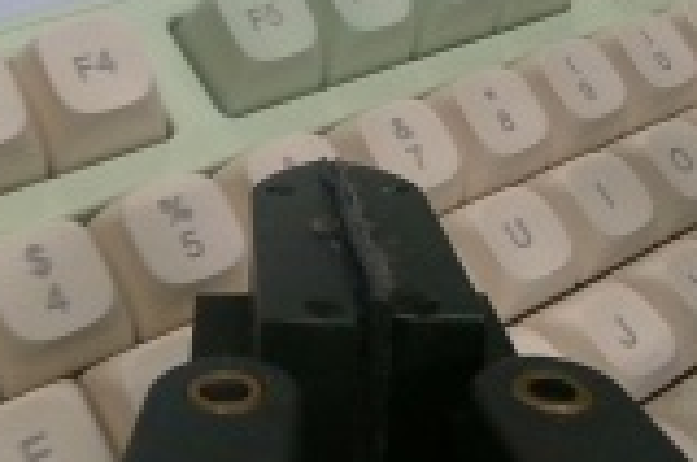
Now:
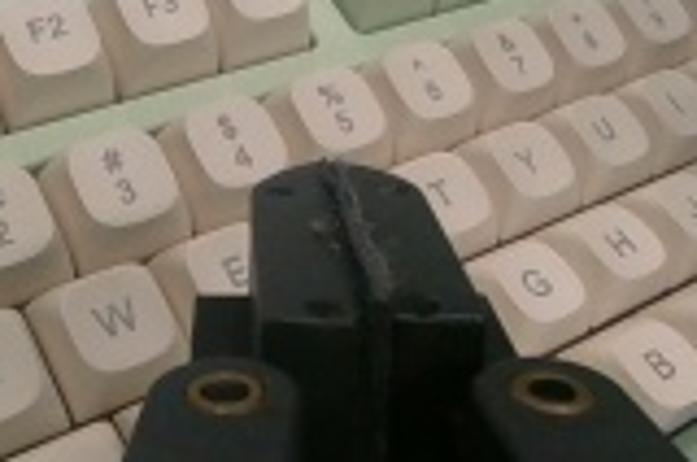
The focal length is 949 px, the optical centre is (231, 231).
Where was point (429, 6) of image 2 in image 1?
[316, 79]
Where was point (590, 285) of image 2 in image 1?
hidden
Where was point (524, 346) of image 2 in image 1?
out of view
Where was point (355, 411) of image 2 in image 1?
on the gripper
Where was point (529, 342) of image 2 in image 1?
out of view
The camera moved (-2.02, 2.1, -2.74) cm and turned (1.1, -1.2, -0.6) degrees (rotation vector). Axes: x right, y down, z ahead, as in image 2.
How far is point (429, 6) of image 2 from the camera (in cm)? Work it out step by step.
In image 1: (316, 79)
Lens distortion: small
Corrected for the turn = (316, 79) rotated by (-1.1, 1.2, 0.6) degrees = (337, 98)
Shift in x = 337 - 429 = -92 px
Pixels from centre = 337 - 231 = 106 px
Depth = (focal length * move right - pixels from centre * move ahead) / shift = (949 * (-2.02) - 106 * (-2.74)) / (-92) = (-1916.98 - (-290.44)) / (-92) = -1626.54 / (-92) = 17.7 cm
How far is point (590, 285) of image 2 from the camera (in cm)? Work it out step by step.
In image 1: hidden, so can't triangulate
Depth by eye: about 14.6 cm
